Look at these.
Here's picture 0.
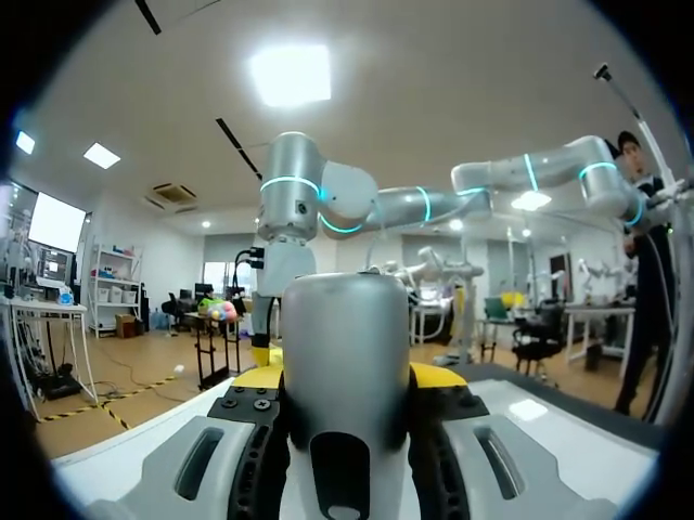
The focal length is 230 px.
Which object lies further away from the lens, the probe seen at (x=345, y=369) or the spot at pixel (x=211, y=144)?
That would be the spot at pixel (x=211, y=144).
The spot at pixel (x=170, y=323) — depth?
Somewhere near 3.77 metres.
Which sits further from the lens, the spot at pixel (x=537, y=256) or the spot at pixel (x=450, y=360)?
That's the spot at pixel (x=537, y=256).
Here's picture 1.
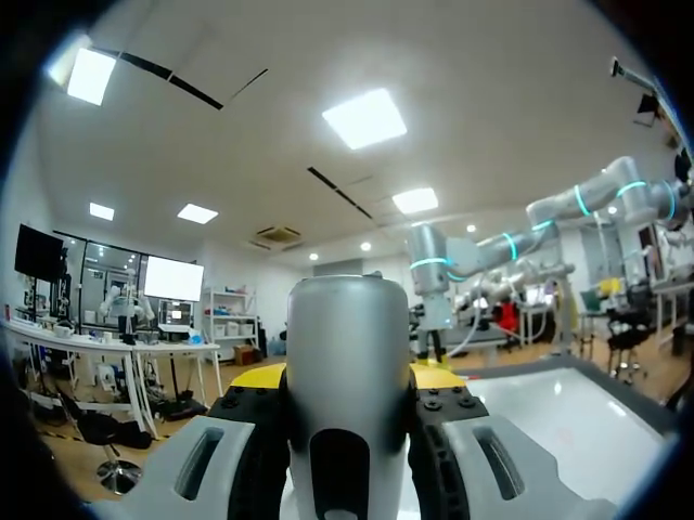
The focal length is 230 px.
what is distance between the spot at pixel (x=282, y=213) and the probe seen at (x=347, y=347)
It comes to 3.75 metres.
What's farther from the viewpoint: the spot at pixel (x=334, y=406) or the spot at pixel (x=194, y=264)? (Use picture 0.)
I'd go with the spot at pixel (x=194, y=264).
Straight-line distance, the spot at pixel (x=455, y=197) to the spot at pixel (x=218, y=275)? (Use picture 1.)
About 4.79 metres apart.
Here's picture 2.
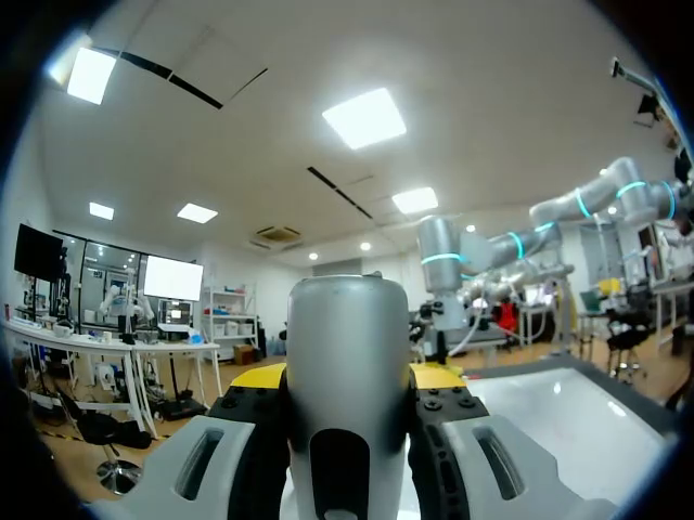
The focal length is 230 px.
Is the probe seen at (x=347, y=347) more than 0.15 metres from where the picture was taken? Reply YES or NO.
NO.
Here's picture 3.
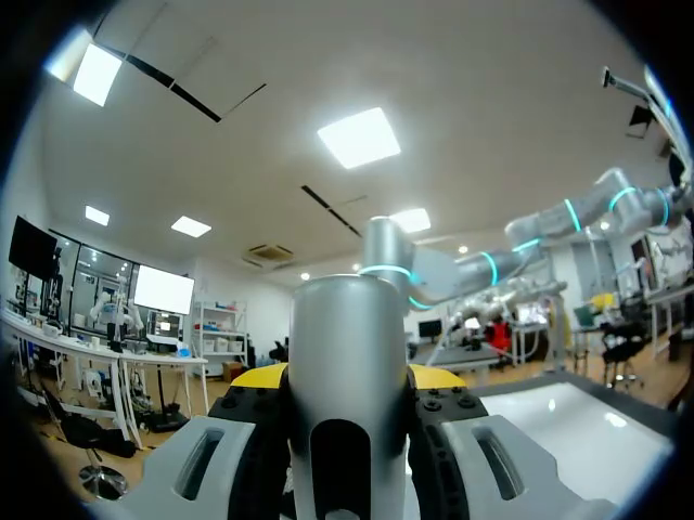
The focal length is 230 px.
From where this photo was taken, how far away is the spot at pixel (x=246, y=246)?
It's roughly 3.95 metres from the lens.
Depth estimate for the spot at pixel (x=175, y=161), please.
1.74 metres, roughly.
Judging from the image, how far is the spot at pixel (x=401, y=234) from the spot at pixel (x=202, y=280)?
Close to 4.93 metres.
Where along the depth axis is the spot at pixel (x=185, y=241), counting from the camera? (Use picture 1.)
Maybe 4.02 metres.
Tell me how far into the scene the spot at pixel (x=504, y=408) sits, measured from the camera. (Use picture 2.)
Approximately 0.34 metres.
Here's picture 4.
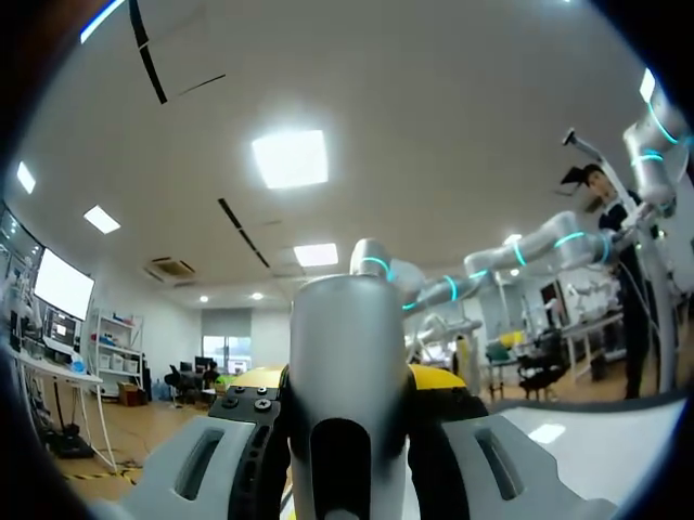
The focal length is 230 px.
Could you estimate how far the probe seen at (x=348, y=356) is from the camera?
The depth is 0.07 metres.
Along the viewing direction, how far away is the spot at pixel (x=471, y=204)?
2.60 metres, roughly.
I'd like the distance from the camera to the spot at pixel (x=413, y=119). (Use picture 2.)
The depth is 1.77 metres.
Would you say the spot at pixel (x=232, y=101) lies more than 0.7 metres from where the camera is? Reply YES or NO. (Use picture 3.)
YES.
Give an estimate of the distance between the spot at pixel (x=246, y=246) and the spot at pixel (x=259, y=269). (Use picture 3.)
Roughly 1.28 metres in a straight line.
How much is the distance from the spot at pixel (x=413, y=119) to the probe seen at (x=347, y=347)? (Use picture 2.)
I'd say 2.29 metres.
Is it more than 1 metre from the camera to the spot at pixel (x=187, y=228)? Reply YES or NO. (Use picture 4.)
YES.
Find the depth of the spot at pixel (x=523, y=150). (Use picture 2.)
Depth: 1.90 metres.
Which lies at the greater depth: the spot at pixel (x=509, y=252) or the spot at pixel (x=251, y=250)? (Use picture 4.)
The spot at pixel (x=251, y=250) is the farther one.
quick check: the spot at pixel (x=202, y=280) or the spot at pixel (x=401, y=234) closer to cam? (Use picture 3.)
The closer one is the spot at pixel (x=401, y=234).
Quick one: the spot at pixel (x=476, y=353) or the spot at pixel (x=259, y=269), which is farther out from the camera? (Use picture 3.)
The spot at pixel (x=259, y=269) is farther.
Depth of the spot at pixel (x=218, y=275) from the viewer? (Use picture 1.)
It's 4.34 metres away.
